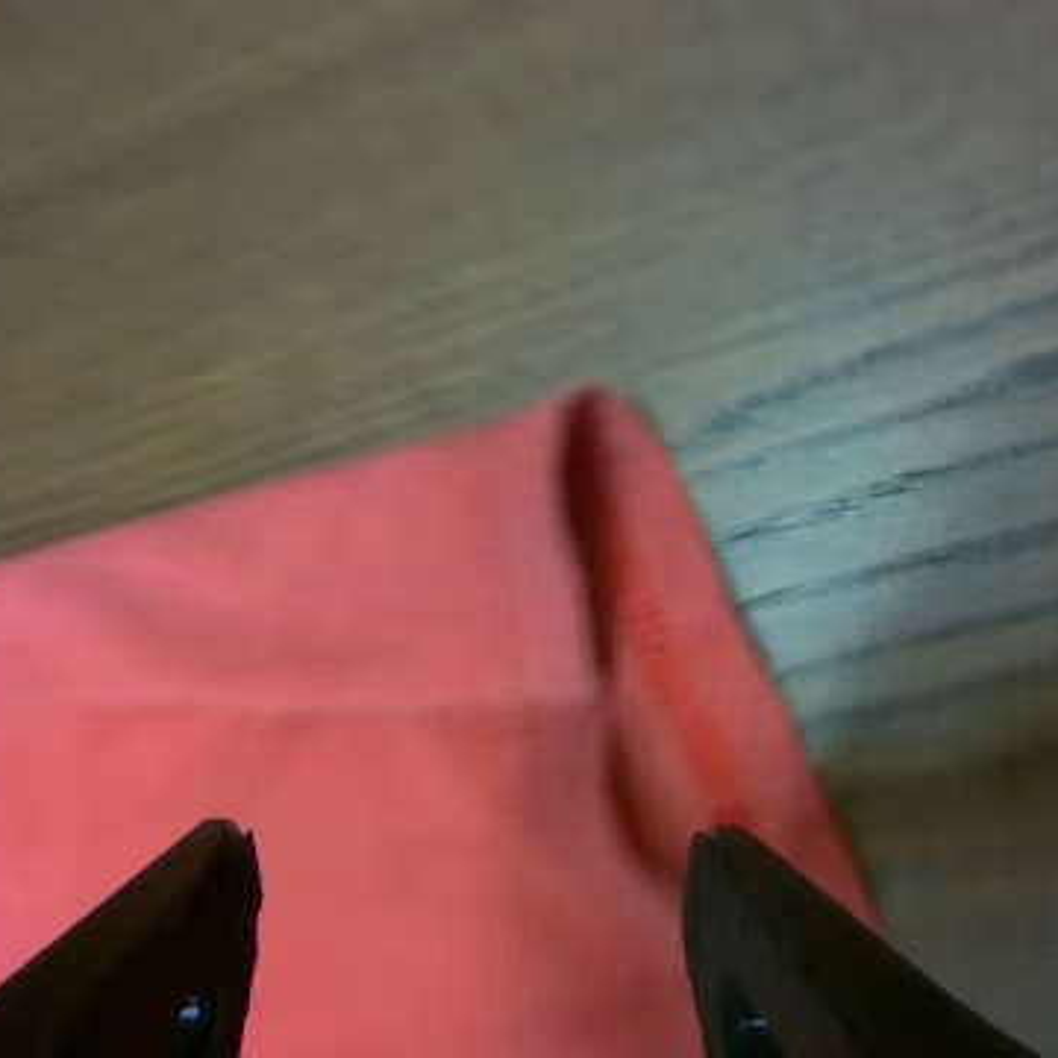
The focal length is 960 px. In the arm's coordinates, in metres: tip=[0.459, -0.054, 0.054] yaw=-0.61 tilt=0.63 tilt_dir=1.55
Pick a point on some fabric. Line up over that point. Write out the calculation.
Fabric: pixel (401, 659)
Spot straight below the gripper: (616, 775)
Gap right in the picture: about -0.039 m
Gap up in the picture: about 0.016 m
Picture right, in the arm's axes = (cos(yaw), sin(yaw)) = (cos(-0.61), sin(-0.61)) = (0.820, -0.573)
Picture up, in the arm's axes = (-sin(yaw), cos(yaw)) = (0.573, 0.820)
Move = gap right * picture right + gap up * picture up = -0.039 * (0.820, -0.573) + 0.016 * (0.573, 0.820) = (-0.023, 0.035) m
New position = tip + move = (0.459, -0.054) + (-0.023, 0.035) = (0.436, -0.019) m
Distance to move = sqrt((-0.023)^2 + 0.035^2) = 0.042 m
Lined up before moving (within 0.02 m)? 0.042 >= 0.02, so no
